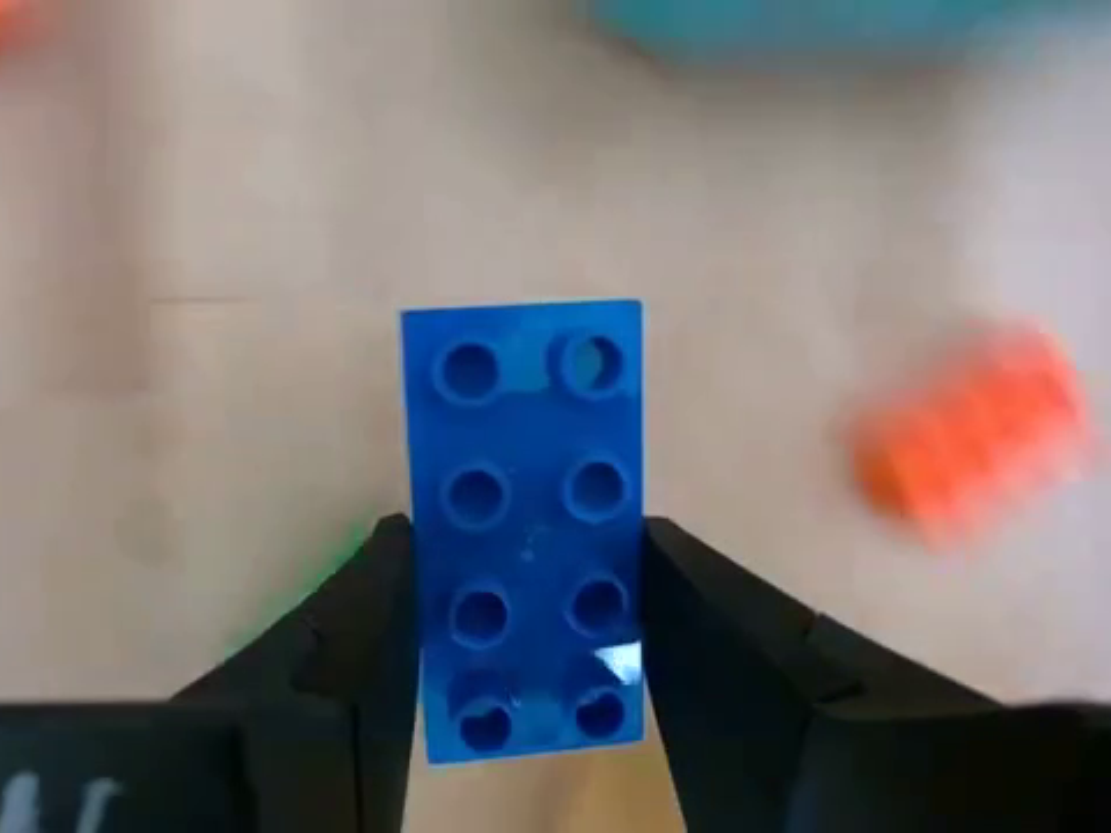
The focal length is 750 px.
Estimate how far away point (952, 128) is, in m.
0.229
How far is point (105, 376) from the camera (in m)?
0.178
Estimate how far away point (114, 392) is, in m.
0.178
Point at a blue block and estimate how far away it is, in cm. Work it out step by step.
Location: (521, 371)
Opposite edges: (519, 305), (543, 751)
Size in the image = sqrt((543 - 519)**2 + (751 - 305)**2) = 447 px
Actual size ~ 5.9 cm
Depth = focal length * actual size / size in the image = 750 * 5.9 / 447 = 9.9 cm
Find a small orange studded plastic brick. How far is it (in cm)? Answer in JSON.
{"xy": [980, 438], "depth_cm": 22.0}
